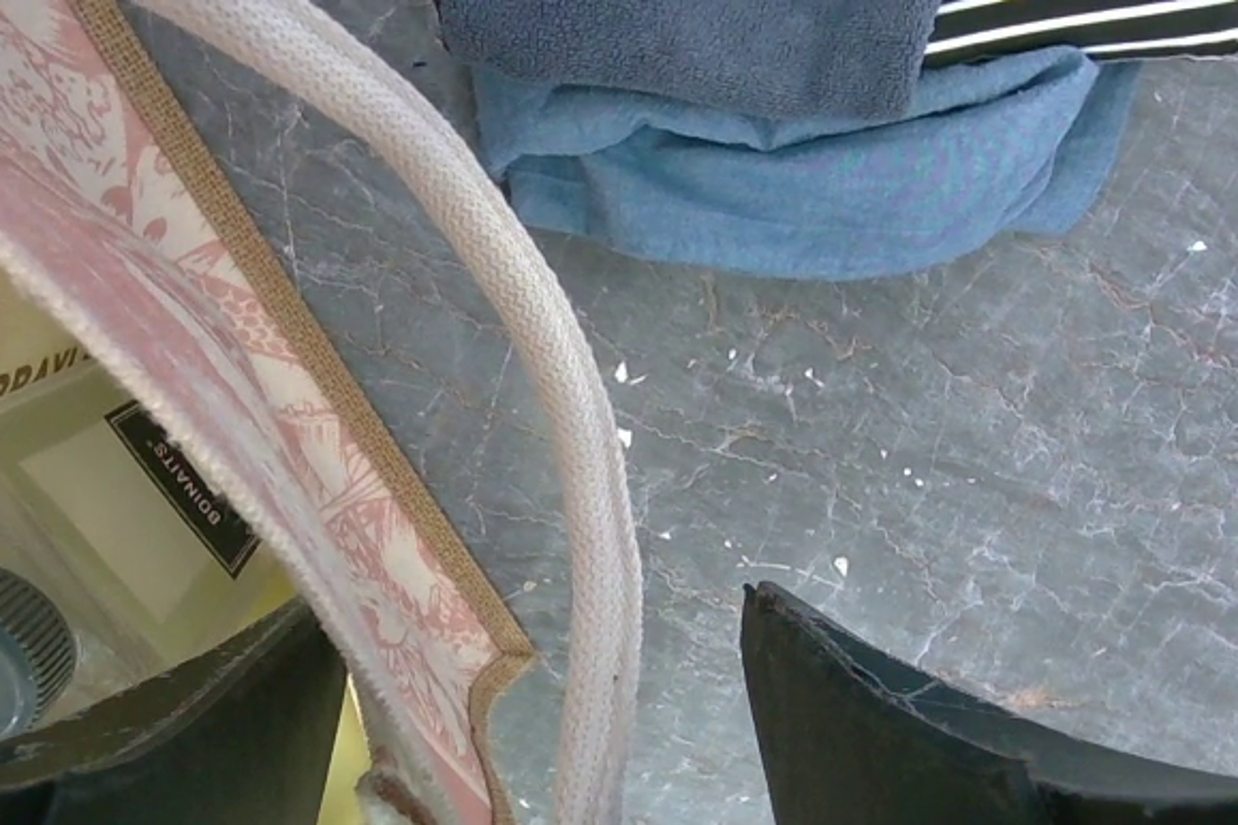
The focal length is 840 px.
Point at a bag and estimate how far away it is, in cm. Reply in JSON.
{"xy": [28, 116], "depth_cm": 24.3}
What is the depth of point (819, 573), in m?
0.352
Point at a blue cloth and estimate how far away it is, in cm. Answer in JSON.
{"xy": [1008, 144], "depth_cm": 24.8}
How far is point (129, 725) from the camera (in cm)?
8.6
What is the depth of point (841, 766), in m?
0.100
